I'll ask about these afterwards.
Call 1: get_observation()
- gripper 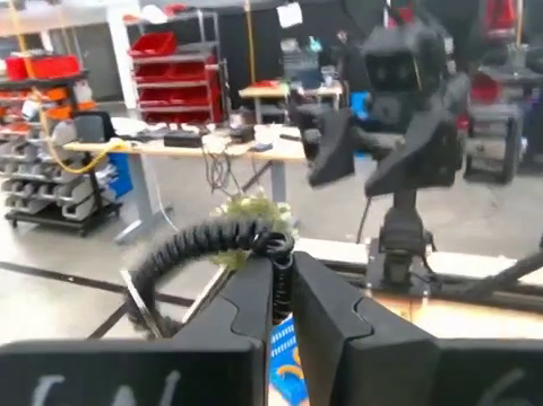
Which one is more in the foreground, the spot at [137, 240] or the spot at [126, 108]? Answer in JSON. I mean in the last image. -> {"value": "spot at [137, 240]"}
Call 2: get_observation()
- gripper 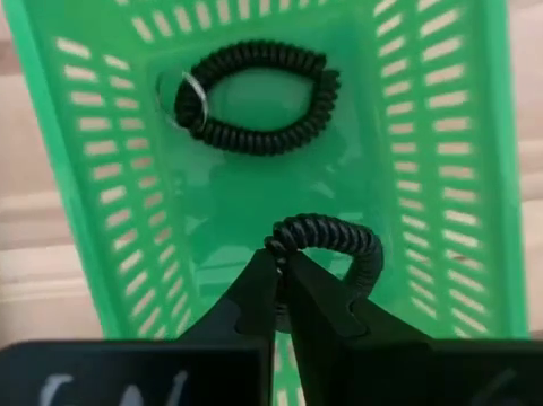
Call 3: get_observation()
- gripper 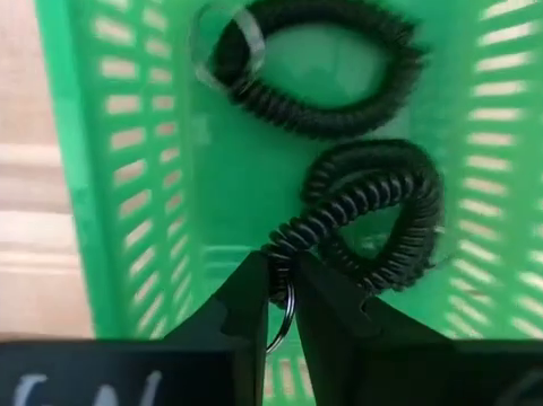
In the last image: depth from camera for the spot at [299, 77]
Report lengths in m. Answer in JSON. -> {"value_m": 0.12}
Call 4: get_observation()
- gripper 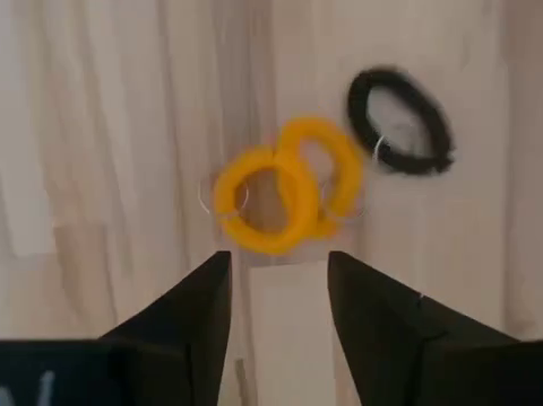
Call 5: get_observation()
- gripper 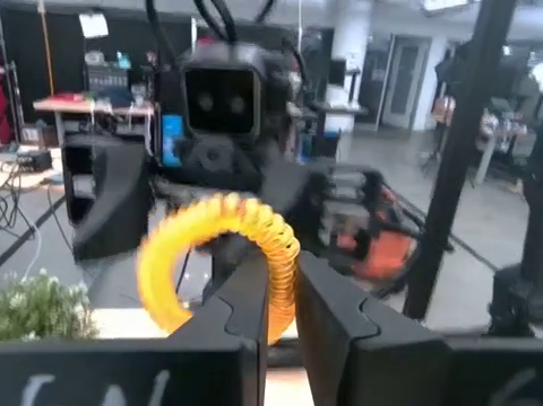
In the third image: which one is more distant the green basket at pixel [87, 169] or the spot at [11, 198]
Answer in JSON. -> {"value": "spot at [11, 198]"}
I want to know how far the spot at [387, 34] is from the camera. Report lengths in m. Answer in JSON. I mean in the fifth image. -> {"value_m": 5.16}
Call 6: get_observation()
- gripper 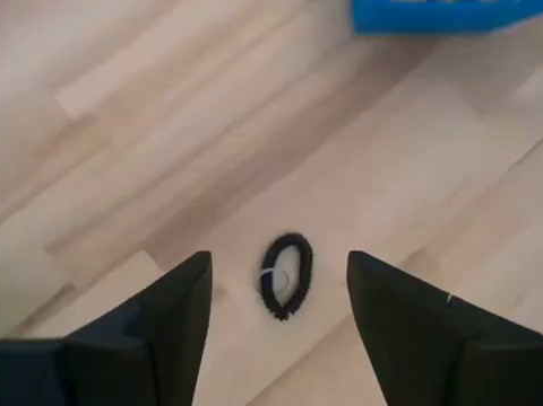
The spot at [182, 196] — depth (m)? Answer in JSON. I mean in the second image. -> {"value_m": 0.15}
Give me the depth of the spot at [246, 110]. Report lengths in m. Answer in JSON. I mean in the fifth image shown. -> {"value_m": 0.22}
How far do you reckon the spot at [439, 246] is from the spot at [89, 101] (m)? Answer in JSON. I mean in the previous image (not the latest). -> {"value_m": 4.40}
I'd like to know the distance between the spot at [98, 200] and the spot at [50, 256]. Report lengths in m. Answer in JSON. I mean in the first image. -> {"value_m": 0.60}
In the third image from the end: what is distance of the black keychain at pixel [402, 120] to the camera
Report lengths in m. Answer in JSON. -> {"value_m": 0.18}
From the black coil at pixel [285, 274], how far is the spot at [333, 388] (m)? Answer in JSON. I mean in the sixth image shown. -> {"value_m": 0.10}
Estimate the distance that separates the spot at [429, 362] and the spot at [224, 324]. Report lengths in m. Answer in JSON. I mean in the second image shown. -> {"value_m": 0.04}
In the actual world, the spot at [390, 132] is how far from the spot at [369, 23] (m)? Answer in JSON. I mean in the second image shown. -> {"value_m": 0.04}
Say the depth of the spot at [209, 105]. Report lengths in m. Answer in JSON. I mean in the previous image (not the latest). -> {"value_m": 0.22}
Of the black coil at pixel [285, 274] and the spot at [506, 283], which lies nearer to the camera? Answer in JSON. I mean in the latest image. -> {"value": "black coil at pixel [285, 274]"}
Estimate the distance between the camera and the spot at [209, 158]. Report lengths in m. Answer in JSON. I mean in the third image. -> {"value_m": 0.12}
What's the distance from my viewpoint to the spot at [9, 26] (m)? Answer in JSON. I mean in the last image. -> {"value_m": 0.24}
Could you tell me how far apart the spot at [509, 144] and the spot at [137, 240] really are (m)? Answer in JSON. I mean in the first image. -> {"value_m": 2.83}
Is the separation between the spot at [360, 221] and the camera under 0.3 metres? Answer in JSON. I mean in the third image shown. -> {"value": true}
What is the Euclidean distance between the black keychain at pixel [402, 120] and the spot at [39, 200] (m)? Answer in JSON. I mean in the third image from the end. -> {"value_m": 0.19}
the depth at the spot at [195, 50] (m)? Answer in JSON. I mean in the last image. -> {"value_m": 0.26}
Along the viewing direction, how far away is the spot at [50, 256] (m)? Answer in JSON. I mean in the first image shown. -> {"value_m": 2.64}
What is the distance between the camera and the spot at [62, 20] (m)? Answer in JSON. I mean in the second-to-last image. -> {"value_m": 4.06}
